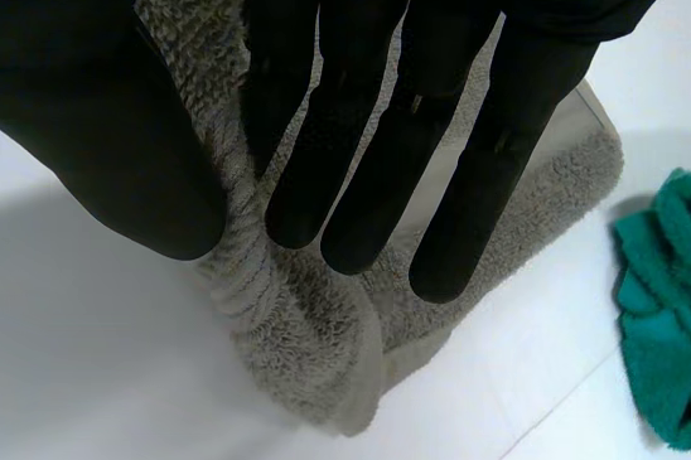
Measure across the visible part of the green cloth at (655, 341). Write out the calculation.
Real size ≈ 14.7 cm
Edge pixels: (655, 199), (655, 430)
Apparent size = 430 − 199 = 231 px
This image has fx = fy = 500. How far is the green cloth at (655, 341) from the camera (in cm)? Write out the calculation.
Distance = focal length × real size ÷ apparent size = 500 × 14.7 ÷ 231 = 31.8 cm
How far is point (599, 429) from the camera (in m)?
0.305
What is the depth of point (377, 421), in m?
0.229
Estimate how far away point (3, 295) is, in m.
0.166
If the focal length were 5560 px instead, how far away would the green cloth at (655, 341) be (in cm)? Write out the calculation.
Distance = focal length × real size ÷ apparent size = 5560 × 14.7 ÷ 231 = 353.8 cm
